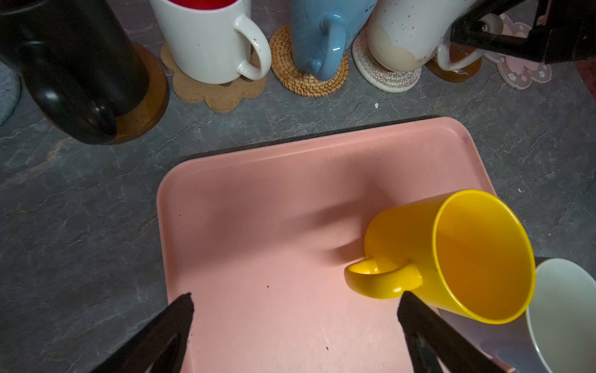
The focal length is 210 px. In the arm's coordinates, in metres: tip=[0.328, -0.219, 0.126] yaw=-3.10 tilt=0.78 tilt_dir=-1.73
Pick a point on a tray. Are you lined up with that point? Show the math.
Tray: pixel (265, 215)
Where the gripper would land if lowered straight down: (271, 278)
Offset right in the picture ≈ -0.007 m
Offset up in the picture ≈ 0.056 m
Picture right, in the arm's axes = (cos(yaw), sin(yaw)) = (cos(-3.10), sin(-3.10)) = (-0.999, -0.042)
Picture up, in the arm's axes = (-sin(yaw), cos(yaw)) = (0.042, -0.999)
Move = offset right · picture right + offset up · picture up = -0.007 · (-0.999, -0.042) + 0.056 · (0.042, -0.999) = (0.009, -0.056) m
New position = tip + move = (0.328, -0.219) + (0.009, -0.056) = (0.337, -0.275) m
Length of the move = √(0.009² + (-0.056)²) = 0.057 m
Lined up (within 0.02 m)? 0.057 ≥ 0.02, so no
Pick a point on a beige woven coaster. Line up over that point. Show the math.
Beige woven coaster: pixel (296, 80)
Where the gripper would land if lowered straight down: (271, 278)
Offset right in the picture ≈ 0.026 m
Offset up in the picture ≈ 0.211 m
Picture right, in the arm's axes = (cos(yaw), sin(yaw)) = (cos(-3.10), sin(-3.10)) = (-0.999, -0.042)
Picture up, in the arm's axes = (-sin(yaw), cos(yaw)) = (0.042, -0.999)
Move = offset right · picture right + offset up · picture up = 0.026 · (-0.999, -0.042) + 0.211 · (0.042, -0.999) = (-0.017, -0.212) m
New position = tip + move = (0.328, -0.219) + (-0.017, -0.212) = (0.311, -0.431) m
Length of the move = √((-0.017)² + (-0.212)²) = 0.213 m
Already lined up (within 0.02 m)? 0.213 ≥ 0.02, so no
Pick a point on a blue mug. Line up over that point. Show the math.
Blue mug: pixel (326, 22)
Where the gripper would land if lowered straight down: (271, 278)
Offset right in the picture ≈ 0.034 m
Offset up in the picture ≈ 0.199 m
Picture right, in the arm's axes = (cos(yaw), sin(yaw)) = (cos(-3.10), sin(-3.10)) = (-0.999, -0.042)
Picture up, in the arm's axes = (-sin(yaw), cos(yaw)) = (0.042, -0.999)
Move = offset right · picture right + offset up · picture up = 0.034 · (-0.999, -0.042) + 0.199 · (0.042, -0.999) = (-0.026, -0.200) m
New position = tip + move = (0.328, -0.219) + (-0.026, -0.200) = (0.302, -0.419) m
Length of the move = √((-0.026)² + (-0.200)²) = 0.202 m
Already lined up (within 0.02 m)? 0.202 ≥ 0.02, so no
